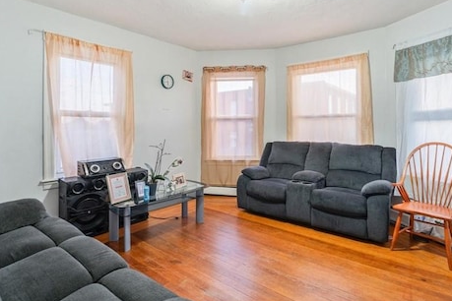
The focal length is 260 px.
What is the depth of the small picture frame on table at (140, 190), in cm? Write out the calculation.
Edge pixels: (140, 180), (139, 202)
True span ≈ 23.9 cm
Apparent span = √((140 − 139)² + (202 − 180)²) = 22 px
Distance = focal length × true span / apparent span = 260 × 23.9 / 22 = 282.5 cm
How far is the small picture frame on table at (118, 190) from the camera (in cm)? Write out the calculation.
Edge pixels: (116, 173), (121, 202)
True span ≈ 31.7 cm
Apparent span = √((121 − 116)² + (202 − 173)²) = 29 px
Distance = focal length × true span / apparent span = 260 × 31.7 / 29 = 284.2 cm
